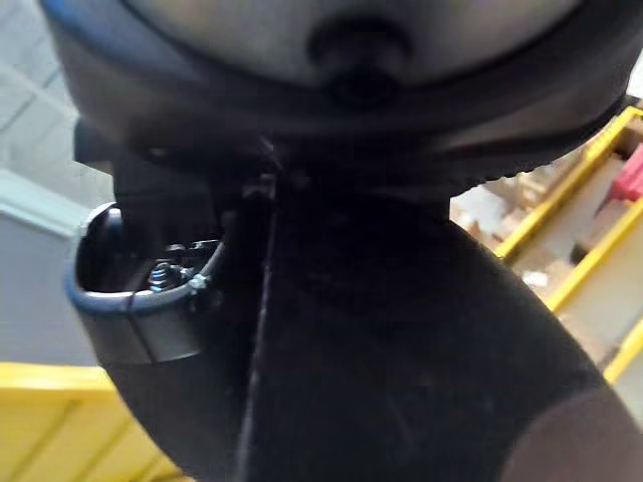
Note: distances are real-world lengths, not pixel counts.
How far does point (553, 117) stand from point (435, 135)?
2.2cm

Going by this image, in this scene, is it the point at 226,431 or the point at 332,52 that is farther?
the point at 226,431

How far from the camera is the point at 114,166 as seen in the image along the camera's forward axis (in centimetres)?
6.7

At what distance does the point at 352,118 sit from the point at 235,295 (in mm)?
43

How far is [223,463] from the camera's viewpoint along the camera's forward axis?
0.08 metres

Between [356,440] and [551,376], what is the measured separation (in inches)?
1.51

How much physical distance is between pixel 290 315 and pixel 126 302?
3.6 cm

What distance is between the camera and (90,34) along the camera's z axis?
0.04m

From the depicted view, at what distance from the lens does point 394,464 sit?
0.04 metres

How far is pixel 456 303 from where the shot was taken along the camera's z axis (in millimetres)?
62

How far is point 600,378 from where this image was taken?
0.06m

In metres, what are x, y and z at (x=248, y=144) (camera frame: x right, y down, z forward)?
(-0.015, -0.019, 0.057)

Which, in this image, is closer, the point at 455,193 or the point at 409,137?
the point at 409,137

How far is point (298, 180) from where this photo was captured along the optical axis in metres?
0.07

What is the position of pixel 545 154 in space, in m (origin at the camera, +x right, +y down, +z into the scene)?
(0.047, -0.020, 0.066)

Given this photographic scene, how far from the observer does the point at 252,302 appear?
70mm

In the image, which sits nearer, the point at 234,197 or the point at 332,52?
the point at 332,52

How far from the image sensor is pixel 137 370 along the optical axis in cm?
7.0

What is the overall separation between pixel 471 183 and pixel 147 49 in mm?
68

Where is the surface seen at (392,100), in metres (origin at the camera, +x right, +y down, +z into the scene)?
(0.011, -0.025, 0.052)
